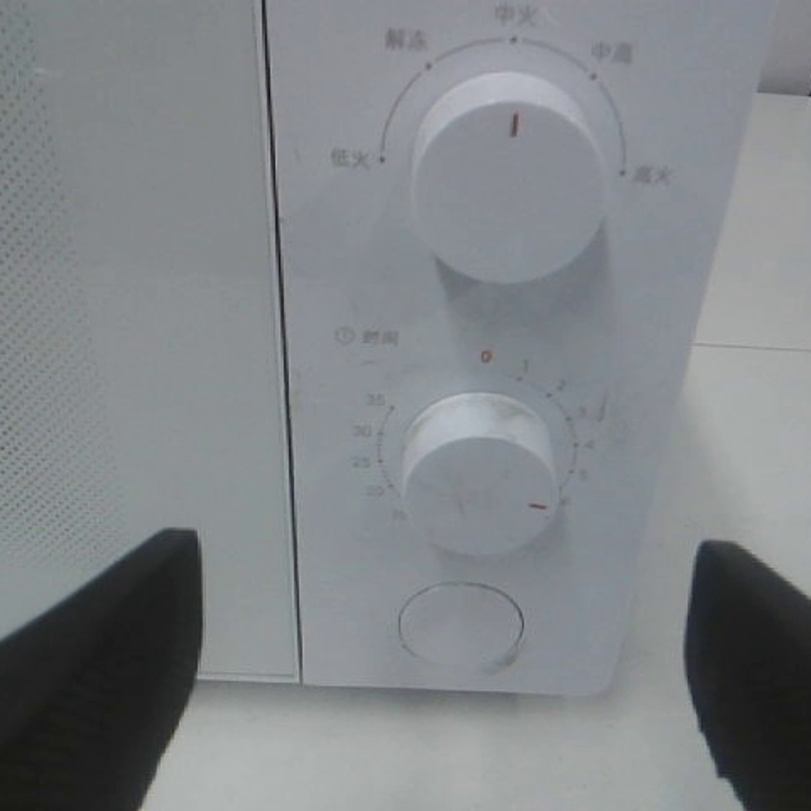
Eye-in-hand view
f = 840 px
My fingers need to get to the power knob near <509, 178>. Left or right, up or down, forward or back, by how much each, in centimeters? 1.1 centimeters to the right, 5.1 centimeters up and 5.7 centimeters forward.
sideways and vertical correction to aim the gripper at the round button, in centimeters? The move is 0.4 centimeters to the right and 8.1 centimeters down.
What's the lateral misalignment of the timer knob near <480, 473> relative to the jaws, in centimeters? From here, 0.7 centimeters to the right.
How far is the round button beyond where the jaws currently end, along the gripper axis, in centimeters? 9.8 centimeters from the fingertips.
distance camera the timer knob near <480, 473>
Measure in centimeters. The depth is 19.1 centimeters.
